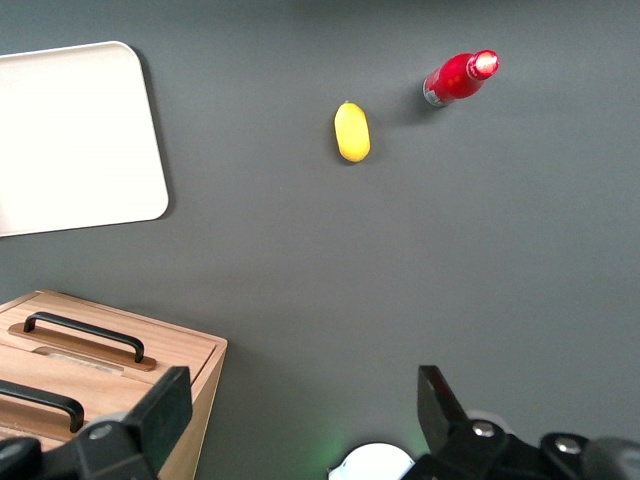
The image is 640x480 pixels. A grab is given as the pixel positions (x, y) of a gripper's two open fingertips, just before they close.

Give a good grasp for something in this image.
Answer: [[447, 53], [498, 88]]

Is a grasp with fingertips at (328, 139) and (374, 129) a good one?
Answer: Yes

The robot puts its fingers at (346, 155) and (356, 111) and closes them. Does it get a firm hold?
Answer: No

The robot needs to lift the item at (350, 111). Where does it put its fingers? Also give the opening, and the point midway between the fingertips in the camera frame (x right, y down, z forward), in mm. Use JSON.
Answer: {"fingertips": [[329, 138], [373, 129]], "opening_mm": 66, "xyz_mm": [40, -159, 573]}

